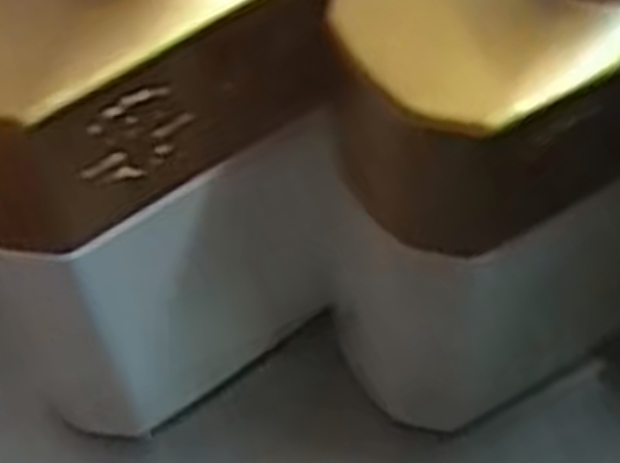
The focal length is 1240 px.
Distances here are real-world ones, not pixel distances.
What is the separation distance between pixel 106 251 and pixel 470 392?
0.10 meters

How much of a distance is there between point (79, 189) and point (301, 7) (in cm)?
5.7

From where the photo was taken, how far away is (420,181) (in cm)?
24.4

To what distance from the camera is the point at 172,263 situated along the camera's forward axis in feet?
0.95

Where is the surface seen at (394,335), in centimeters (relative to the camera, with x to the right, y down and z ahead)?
(2.0, 2.5, 29.7)

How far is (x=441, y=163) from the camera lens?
23.7 centimetres

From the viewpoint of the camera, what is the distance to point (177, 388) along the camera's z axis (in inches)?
13.04

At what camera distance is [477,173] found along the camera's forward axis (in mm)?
236

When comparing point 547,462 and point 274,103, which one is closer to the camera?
point 274,103

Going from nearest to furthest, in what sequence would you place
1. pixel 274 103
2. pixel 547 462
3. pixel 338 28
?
pixel 338 28, pixel 274 103, pixel 547 462

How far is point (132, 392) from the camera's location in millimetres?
322

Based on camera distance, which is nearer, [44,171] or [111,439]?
[44,171]

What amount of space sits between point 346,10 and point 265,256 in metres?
0.09

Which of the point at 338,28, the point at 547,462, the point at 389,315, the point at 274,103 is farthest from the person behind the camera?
the point at 547,462

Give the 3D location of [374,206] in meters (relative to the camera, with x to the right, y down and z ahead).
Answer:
(0.014, -0.005, 0.263)

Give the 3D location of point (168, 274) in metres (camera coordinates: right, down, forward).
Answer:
(-0.032, 0.010, 0.291)

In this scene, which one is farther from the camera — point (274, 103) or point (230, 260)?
point (230, 260)

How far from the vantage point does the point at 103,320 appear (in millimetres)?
293

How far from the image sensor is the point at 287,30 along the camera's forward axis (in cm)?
25.0

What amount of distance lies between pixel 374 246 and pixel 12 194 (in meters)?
0.08

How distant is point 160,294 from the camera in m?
0.30

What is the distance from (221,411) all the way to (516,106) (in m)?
0.15
